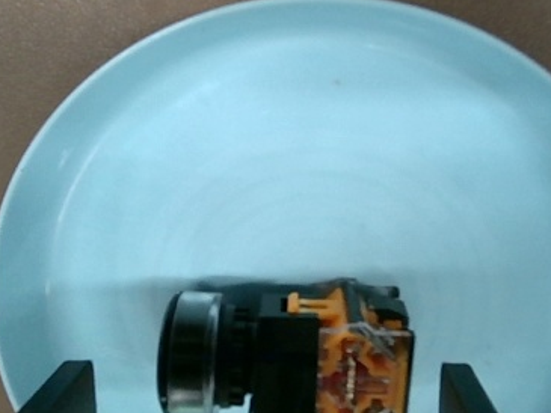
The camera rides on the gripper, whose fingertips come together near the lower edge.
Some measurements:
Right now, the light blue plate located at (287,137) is 7.3 cm from the gripper tips.
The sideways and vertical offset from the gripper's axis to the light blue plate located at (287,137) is 0.6 cm to the right and 7.2 cm up.
